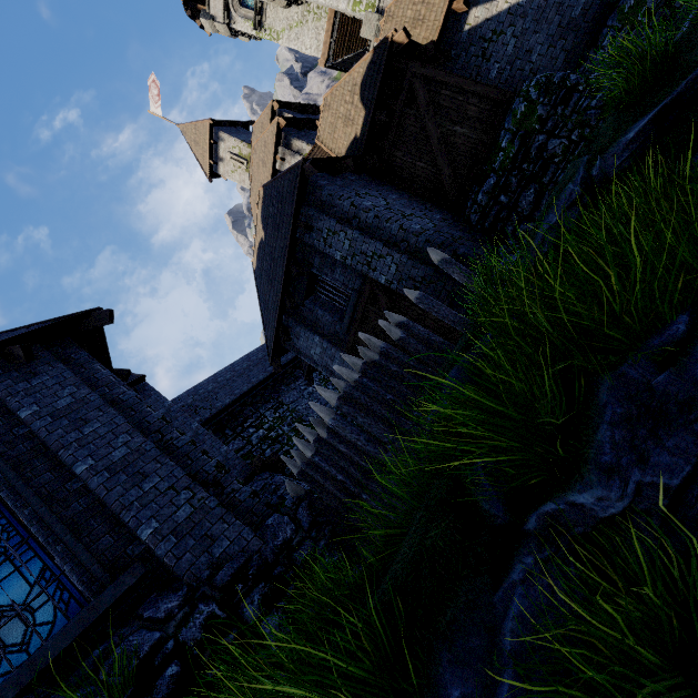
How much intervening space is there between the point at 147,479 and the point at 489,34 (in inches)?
588

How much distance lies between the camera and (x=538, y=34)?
10.5 metres

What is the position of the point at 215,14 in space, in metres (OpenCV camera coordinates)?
(-14.49, -36.25, 38.67)

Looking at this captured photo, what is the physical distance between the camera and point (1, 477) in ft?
16.8

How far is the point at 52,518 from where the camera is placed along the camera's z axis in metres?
4.83

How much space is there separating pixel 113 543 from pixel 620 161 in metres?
8.13

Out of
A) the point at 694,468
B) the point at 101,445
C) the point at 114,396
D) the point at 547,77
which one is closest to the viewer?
the point at 694,468

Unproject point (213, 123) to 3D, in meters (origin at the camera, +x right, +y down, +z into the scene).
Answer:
(-9.62, -15.97, 25.22)

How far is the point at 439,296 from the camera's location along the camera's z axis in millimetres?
8957

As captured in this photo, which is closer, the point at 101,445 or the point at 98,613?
the point at 98,613

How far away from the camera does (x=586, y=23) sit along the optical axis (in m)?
9.88

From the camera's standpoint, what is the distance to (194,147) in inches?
1090

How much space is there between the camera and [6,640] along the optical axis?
419 centimetres

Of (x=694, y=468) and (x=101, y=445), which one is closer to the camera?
(x=694, y=468)

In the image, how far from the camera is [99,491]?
16.9 feet

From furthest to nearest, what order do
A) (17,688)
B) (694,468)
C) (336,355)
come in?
(336,355)
(17,688)
(694,468)

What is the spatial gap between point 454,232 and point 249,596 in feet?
29.4

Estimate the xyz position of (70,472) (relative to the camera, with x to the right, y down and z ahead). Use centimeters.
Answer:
(-429, 190, 544)

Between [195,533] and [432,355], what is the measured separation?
4.48 metres

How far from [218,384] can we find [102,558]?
61.4ft

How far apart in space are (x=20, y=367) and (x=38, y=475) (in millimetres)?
2239

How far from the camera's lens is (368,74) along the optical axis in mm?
10475

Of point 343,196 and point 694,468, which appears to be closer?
point 694,468
